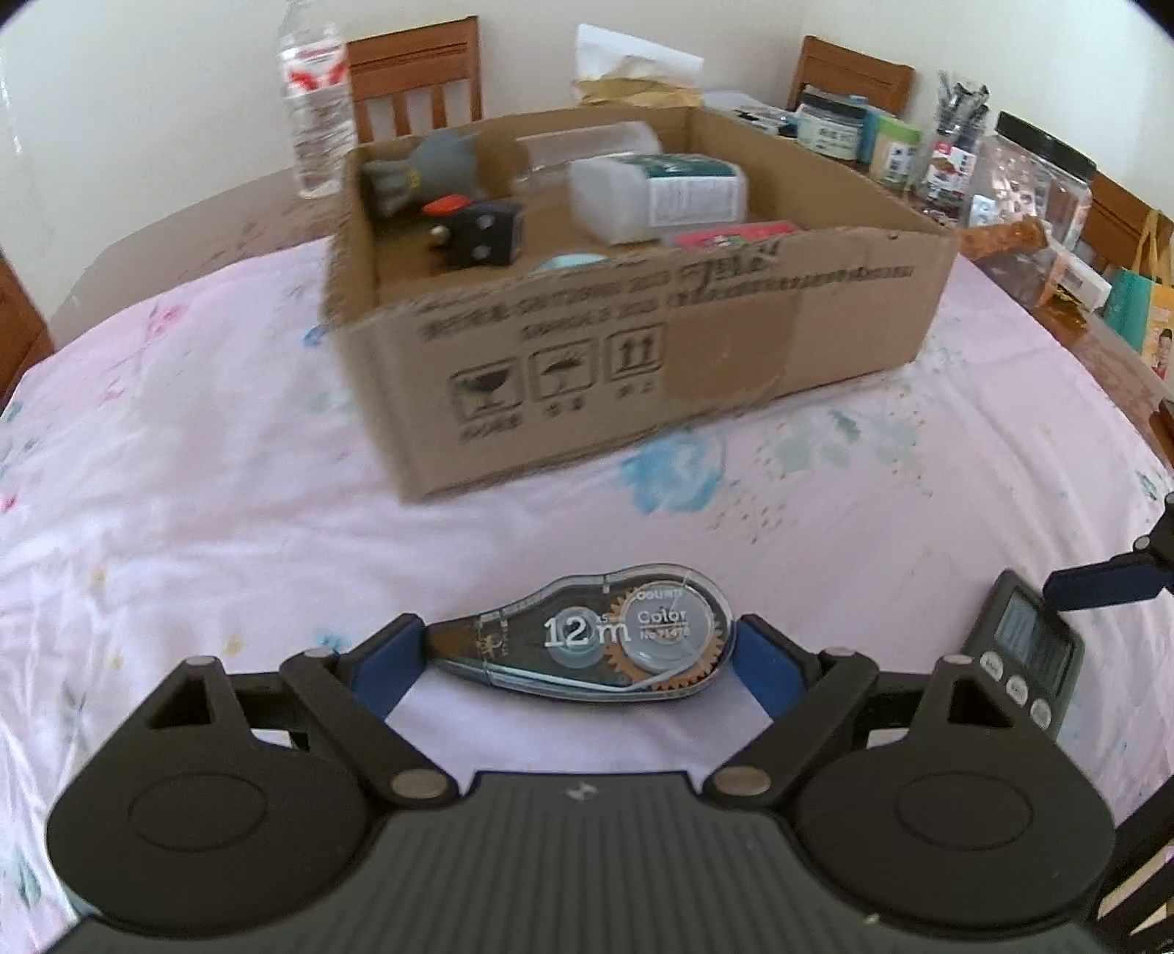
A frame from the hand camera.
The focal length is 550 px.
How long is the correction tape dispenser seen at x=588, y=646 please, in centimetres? 8.2cm
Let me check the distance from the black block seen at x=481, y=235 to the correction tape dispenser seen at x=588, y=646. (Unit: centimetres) 19.7cm
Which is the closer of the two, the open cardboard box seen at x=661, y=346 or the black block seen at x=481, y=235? the open cardboard box
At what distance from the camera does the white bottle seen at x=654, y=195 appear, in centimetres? 24.0cm
